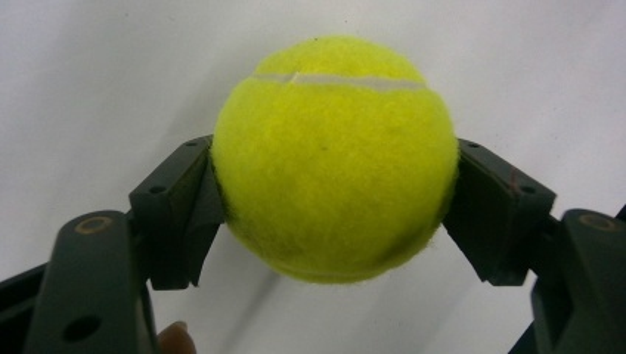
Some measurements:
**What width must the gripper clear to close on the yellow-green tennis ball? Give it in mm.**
61 millimeters

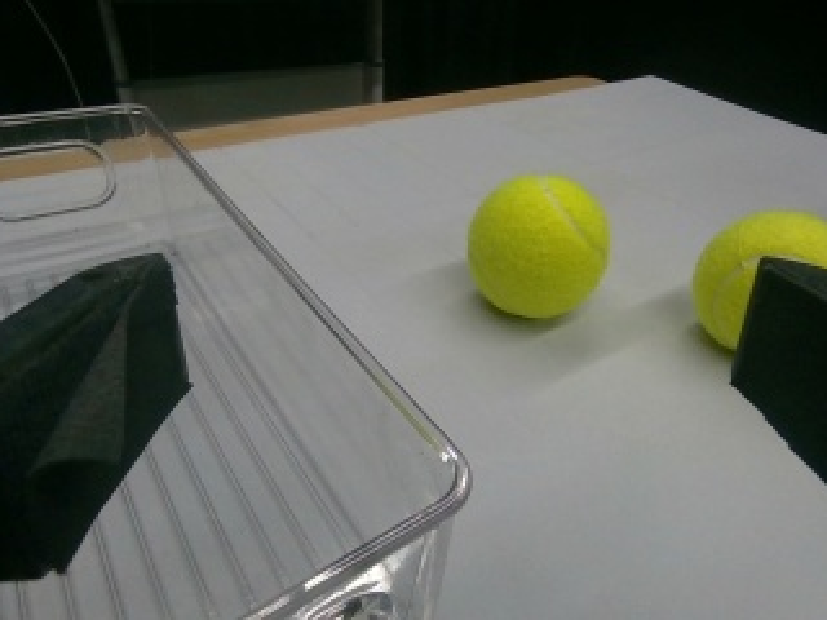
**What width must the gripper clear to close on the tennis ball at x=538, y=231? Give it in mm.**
61 millimeters

